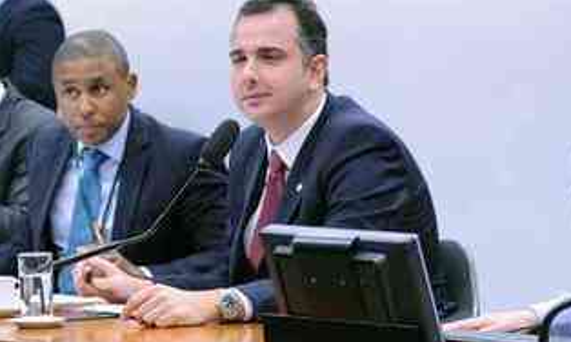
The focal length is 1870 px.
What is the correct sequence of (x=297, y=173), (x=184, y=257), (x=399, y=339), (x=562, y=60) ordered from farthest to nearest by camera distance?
(x=562, y=60)
(x=184, y=257)
(x=297, y=173)
(x=399, y=339)

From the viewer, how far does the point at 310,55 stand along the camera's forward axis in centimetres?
381

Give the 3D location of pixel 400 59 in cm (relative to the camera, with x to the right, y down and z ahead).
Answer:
(37, -36, 607)

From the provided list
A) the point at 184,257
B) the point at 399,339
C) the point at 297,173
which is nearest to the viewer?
the point at 399,339

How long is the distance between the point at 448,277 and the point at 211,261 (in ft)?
2.19

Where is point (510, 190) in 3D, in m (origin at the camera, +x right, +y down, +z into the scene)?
(0.70, 0.06, 5.81)

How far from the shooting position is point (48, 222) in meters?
4.60

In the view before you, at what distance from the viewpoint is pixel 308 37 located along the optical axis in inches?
150

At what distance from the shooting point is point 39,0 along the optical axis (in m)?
6.35

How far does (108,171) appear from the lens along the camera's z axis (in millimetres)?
4553

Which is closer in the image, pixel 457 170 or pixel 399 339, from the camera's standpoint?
pixel 399 339

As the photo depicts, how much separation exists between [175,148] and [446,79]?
5.42 ft

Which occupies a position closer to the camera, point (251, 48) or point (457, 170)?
point (251, 48)

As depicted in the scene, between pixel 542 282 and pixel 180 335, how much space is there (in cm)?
261

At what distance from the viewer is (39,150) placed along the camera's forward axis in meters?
4.69

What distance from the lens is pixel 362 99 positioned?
6178 mm

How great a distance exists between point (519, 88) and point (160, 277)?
74.0 inches

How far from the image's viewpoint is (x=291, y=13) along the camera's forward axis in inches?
150

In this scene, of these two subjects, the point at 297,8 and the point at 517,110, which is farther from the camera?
the point at 517,110

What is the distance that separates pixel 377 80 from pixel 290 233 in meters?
3.30

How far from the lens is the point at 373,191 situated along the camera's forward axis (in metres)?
3.57

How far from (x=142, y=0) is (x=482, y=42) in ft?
5.11

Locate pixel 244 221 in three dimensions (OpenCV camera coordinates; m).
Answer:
(-0.08, 0.10, 3.84)
